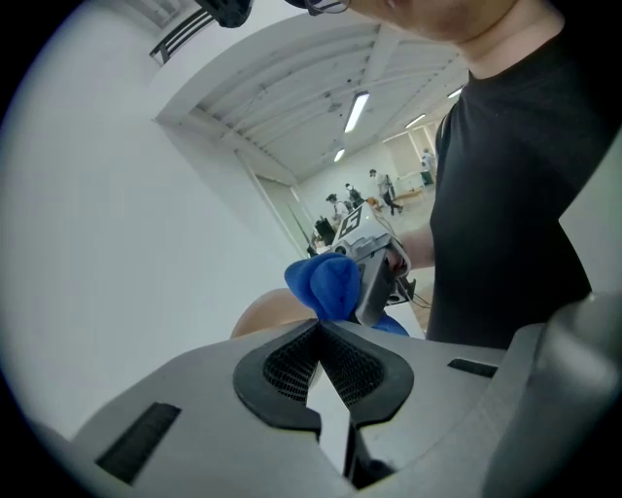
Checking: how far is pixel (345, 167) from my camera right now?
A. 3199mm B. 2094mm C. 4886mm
C.
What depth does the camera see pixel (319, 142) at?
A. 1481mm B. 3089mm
B.
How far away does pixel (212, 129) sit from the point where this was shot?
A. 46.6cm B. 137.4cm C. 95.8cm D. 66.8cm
C.
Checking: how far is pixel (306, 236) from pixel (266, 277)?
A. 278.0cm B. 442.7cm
A.
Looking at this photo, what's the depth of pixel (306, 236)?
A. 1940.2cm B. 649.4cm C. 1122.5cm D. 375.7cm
D.
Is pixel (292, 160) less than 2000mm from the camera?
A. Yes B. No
B.
